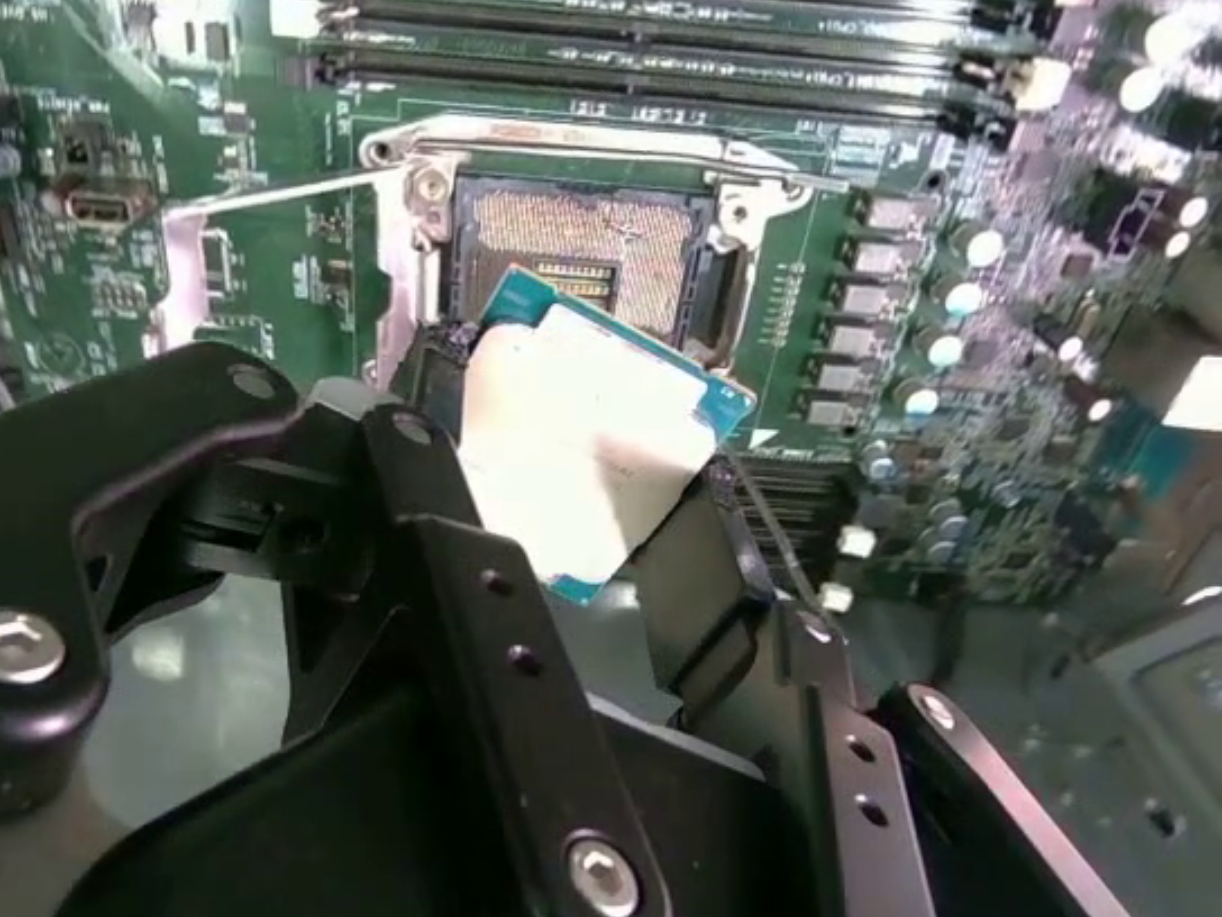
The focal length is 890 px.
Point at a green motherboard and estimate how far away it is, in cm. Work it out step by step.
Pixel: (899, 192)
Edge pixels: (1, 282), (1173, 282)
Span in the image = 1173 - 1 = 1172 px
Real span ≈ 28.8 cm
Depth = focal length × real span / span in the image = 890 × 28.8 / 1172 = 21.9 cm
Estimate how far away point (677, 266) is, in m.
0.211
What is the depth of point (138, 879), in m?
0.056
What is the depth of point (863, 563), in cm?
24.0
